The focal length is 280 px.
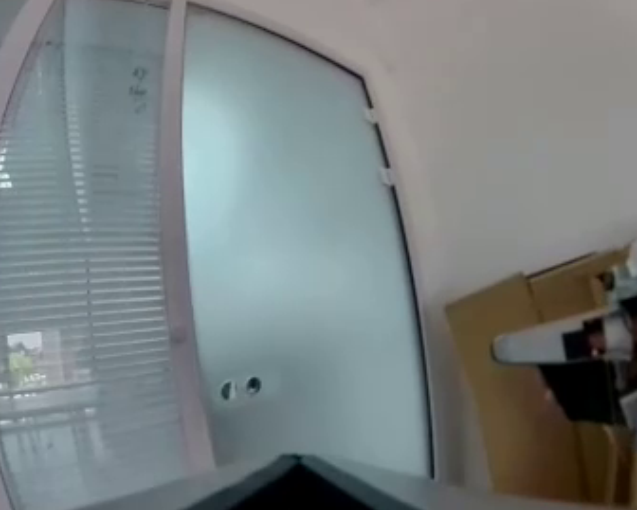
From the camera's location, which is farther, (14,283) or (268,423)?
(268,423)

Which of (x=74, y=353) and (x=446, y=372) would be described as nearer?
(x=74, y=353)

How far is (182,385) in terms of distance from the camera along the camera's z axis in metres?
0.481

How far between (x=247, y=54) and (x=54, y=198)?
2.653 ft

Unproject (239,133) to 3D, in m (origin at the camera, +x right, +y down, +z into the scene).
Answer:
(-0.214, -0.352, 0.788)

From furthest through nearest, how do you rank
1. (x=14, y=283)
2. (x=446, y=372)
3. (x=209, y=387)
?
(x=446, y=372), (x=209, y=387), (x=14, y=283)

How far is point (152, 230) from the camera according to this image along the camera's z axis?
545 millimetres

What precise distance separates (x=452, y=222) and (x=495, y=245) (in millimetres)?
201

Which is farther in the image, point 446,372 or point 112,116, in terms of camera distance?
point 446,372

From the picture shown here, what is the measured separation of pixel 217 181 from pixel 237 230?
0.139 meters

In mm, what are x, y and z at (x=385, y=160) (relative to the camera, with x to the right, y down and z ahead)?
(291, -412, 1244)

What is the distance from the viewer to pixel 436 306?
44.53 inches

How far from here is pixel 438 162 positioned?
4.014ft

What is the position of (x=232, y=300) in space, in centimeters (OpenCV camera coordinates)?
(-19.7, 10.1, 62.6)

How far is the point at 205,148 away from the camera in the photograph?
2.300 ft

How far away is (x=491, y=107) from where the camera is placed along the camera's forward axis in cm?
106.5

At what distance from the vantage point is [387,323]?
0.963m

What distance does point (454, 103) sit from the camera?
119.5 cm

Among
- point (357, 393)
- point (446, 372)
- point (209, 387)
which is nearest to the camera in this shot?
point (209, 387)

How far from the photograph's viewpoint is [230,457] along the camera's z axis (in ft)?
1.630

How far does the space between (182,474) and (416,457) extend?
87.1 cm

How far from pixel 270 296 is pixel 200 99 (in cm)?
58.5

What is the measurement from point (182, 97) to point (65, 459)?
0.875 meters
